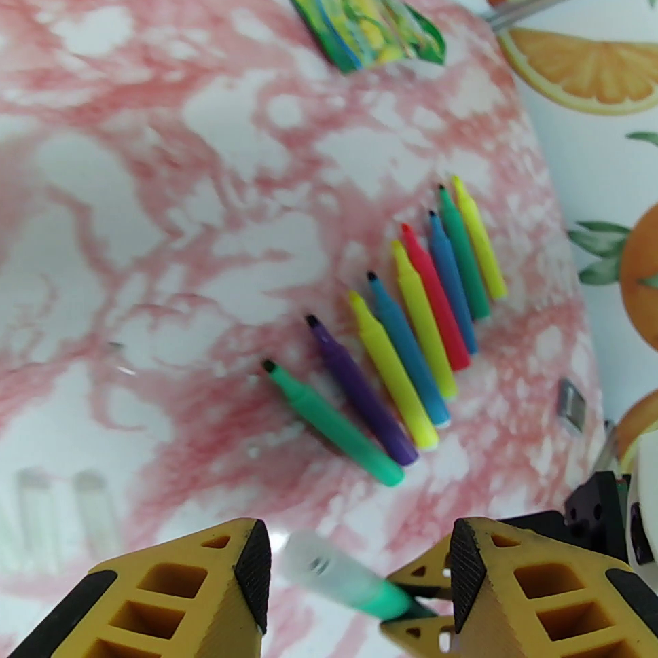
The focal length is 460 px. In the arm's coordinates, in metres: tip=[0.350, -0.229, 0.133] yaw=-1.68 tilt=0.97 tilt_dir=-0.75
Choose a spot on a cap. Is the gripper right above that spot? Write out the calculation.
Cap: at (320, 563)
Where the gripper would land: (146, 468)
Error right in the picture ≈ 0.009 m
Error up in the picture ≈ -0.014 m
Picture right, in the arm's axes = (cos(yaw), sin(yaw)) = (cos(-1.68), sin(-1.68)) = (-0.109, -0.994)
Picture up, in the arm's axes = (-sin(yaw), cos(yaw)) = (0.994, -0.109)
Move = error right * picture right + error up * picture up = 0.009 * (-0.109, -0.994) + (-0.014) * (0.994, -0.109) = (-0.015, -0.007) m
Goal = tip + move = (0.350, -0.229) + (-0.015, -0.007) = (0.335, -0.236) m
Length of the move = sqrt((-0.015)^2 + (-0.007)^2) = 0.017 m
Lined up (within 0.02 m)? 0.017 < 0.02, so yes
